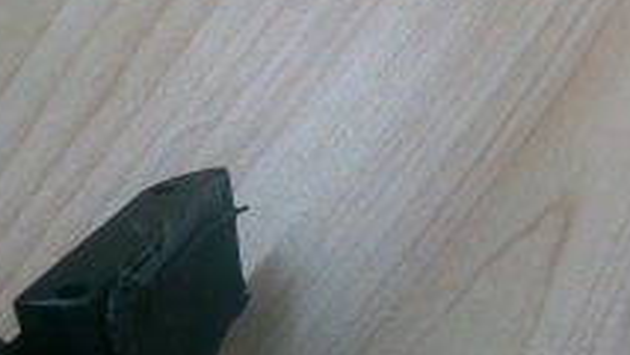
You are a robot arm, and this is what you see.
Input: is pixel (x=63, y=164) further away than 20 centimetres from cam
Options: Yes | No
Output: No
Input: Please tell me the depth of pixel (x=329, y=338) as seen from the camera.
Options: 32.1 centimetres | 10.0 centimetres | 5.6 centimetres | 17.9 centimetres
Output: 10.0 centimetres
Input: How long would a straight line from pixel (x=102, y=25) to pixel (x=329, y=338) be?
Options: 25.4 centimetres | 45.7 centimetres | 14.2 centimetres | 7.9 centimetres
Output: 7.9 centimetres
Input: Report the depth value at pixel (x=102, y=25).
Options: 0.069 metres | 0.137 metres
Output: 0.137 metres
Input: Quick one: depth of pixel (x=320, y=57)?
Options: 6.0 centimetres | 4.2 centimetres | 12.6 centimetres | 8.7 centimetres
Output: 12.6 centimetres
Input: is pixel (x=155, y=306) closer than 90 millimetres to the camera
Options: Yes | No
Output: Yes
